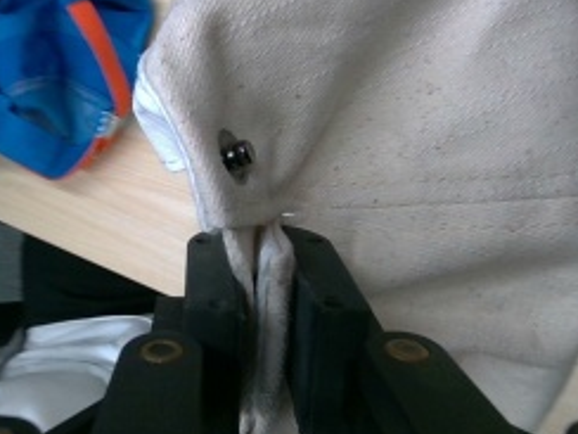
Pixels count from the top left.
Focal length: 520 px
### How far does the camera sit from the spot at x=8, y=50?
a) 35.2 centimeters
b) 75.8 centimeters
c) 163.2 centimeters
a

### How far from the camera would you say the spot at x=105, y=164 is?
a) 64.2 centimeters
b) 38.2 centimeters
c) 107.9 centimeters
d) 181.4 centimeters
b

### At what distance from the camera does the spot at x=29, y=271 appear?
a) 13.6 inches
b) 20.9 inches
b

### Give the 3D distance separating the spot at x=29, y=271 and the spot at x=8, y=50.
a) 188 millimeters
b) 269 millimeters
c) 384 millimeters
b

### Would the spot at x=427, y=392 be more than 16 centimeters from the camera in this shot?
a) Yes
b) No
b

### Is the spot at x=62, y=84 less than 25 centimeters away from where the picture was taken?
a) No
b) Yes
a

